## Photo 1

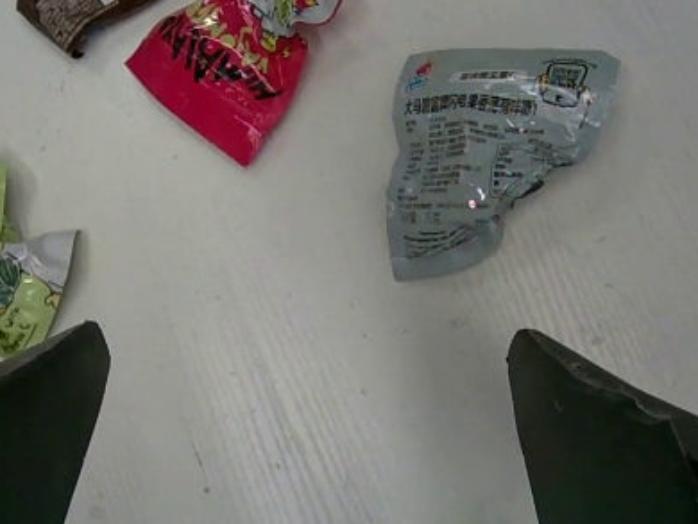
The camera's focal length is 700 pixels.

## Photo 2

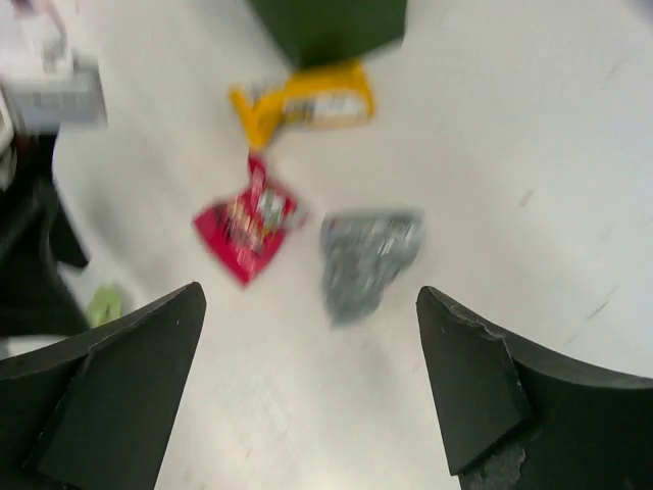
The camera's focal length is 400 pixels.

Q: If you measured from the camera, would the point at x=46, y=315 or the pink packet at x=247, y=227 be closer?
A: the point at x=46, y=315
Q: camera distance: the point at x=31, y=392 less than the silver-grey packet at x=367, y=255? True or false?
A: true
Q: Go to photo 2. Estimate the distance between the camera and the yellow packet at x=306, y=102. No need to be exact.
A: approximately 37cm
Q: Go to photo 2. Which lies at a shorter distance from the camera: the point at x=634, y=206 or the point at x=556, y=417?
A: the point at x=556, y=417
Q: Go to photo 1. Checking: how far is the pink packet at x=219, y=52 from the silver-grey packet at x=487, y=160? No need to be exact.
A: approximately 13cm
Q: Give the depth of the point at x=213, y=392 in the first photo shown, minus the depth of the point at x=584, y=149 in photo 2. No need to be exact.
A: -6cm
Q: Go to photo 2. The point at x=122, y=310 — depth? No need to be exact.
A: approximately 37cm
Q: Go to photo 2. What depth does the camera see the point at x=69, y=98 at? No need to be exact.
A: approximately 20cm
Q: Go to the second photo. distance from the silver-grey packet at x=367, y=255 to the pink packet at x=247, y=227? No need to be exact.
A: approximately 11cm
